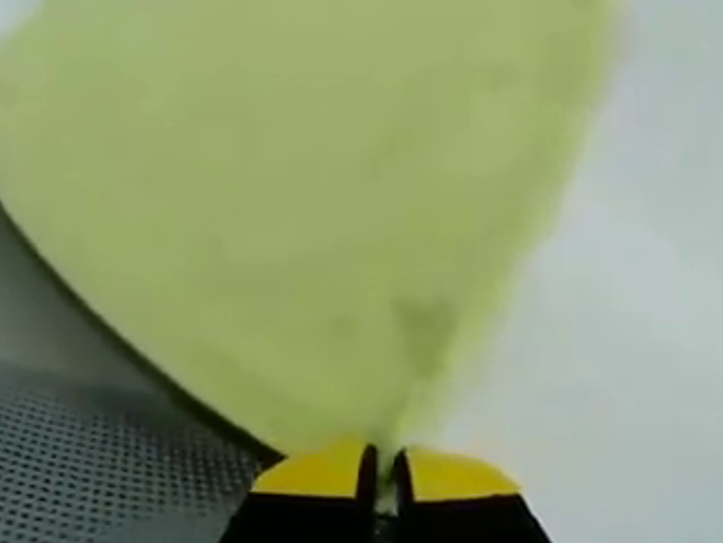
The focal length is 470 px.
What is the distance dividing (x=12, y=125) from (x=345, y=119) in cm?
20.3

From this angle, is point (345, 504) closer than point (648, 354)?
Yes

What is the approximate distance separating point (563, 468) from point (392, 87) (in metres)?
0.13

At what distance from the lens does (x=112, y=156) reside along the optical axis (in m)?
0.17

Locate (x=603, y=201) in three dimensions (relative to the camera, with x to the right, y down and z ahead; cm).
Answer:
(7.3, -2.0, 12.8)

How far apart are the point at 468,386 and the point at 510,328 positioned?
2.0 cm

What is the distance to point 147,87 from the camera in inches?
7.19

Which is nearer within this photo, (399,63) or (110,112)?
(399,63)

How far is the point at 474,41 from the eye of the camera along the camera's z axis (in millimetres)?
152

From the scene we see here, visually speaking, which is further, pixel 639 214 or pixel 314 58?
pixel 314 58

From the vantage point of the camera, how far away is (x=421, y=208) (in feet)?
0.45

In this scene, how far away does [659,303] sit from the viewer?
11.5cm

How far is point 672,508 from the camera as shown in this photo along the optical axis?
0.320ft

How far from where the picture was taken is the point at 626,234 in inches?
4.85

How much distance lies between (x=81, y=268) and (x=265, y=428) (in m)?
0.10

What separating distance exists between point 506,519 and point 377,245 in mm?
84

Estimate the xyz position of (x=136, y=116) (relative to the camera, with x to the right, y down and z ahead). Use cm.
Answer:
(-9.7, -6.5, 17.8)

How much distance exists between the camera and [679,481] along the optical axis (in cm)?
9.9

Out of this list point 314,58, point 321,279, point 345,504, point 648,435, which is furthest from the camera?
point 314,58

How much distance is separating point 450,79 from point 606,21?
7.1cm

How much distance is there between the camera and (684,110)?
13.0 centimetres

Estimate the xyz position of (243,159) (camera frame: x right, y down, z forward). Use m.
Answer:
(-0.041, -0.039, 0.158)

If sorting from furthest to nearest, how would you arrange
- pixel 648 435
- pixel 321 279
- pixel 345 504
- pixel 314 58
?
pixel 314 58, pixel 321 279, pixel 648 435, pixel 345 504
